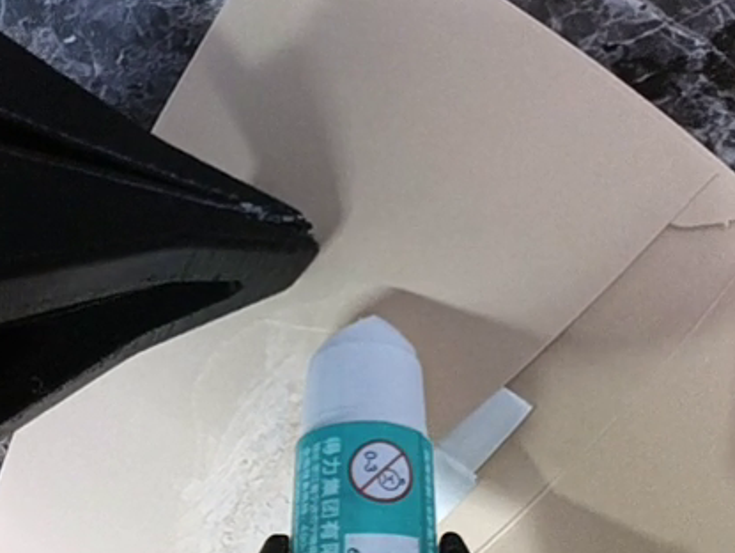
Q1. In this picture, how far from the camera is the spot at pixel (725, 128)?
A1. Approximately 9.2 cm.

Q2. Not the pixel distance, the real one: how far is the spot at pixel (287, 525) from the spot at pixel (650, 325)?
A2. It's about 8.9 cm.

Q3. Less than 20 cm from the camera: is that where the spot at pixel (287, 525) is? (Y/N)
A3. Y

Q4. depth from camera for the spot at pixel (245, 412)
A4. Roughly 12.7 cm from the viewpoint.

